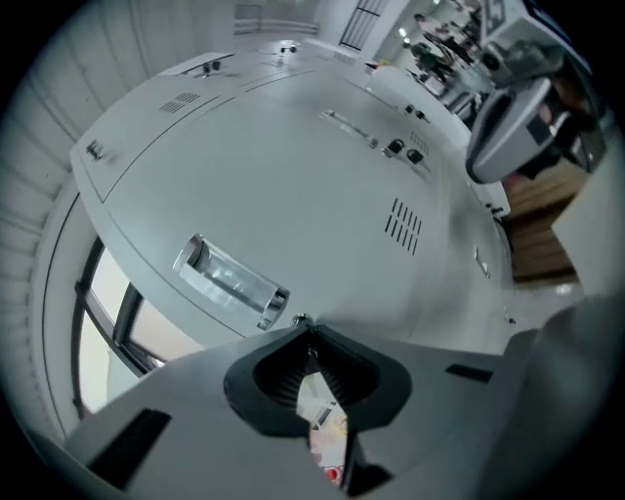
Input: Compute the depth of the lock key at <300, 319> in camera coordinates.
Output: about 130mm
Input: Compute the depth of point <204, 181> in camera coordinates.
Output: about 132mm
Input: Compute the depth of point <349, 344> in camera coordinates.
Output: about 78mm
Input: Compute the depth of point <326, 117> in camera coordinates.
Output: about 200mm
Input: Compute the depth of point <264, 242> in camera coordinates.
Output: about 137mm
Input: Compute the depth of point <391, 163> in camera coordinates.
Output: about 213mm
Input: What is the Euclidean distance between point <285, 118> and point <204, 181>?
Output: about 155mm
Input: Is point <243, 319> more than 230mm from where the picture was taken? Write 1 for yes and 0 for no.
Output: 0
